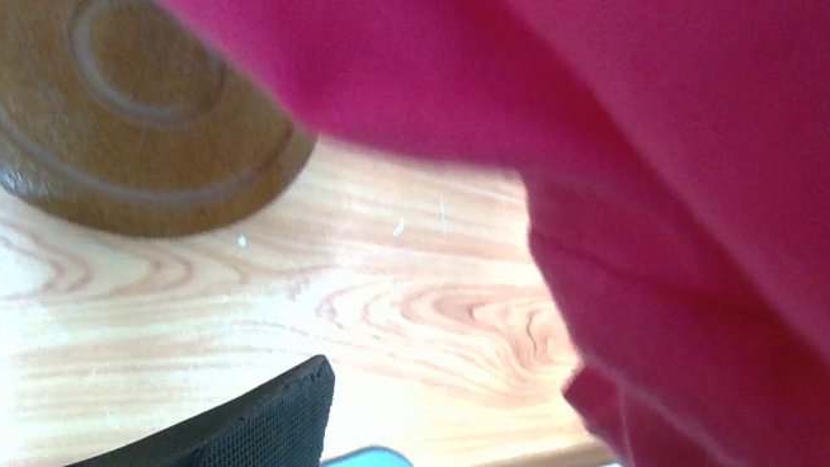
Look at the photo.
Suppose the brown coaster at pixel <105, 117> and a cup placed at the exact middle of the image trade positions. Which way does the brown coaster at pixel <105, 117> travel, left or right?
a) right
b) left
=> a)
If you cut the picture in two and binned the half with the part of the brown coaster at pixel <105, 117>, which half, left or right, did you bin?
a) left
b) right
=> a)
